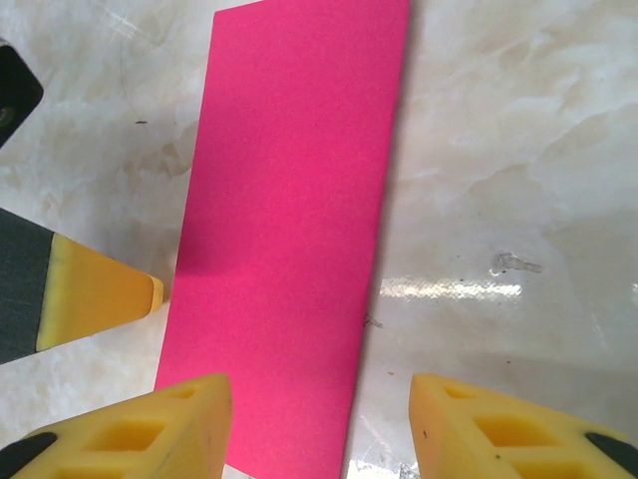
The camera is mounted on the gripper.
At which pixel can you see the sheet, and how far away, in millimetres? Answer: 290,221, 162 mm
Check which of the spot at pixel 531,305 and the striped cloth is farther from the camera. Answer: I can't spot any striped cloth.
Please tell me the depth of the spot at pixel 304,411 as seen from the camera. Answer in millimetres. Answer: 150 mm.
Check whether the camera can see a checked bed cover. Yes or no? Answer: No.
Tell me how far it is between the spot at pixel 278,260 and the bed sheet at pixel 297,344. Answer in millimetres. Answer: No bed sheet in view, so I can't say.
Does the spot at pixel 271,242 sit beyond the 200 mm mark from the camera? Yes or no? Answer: No.
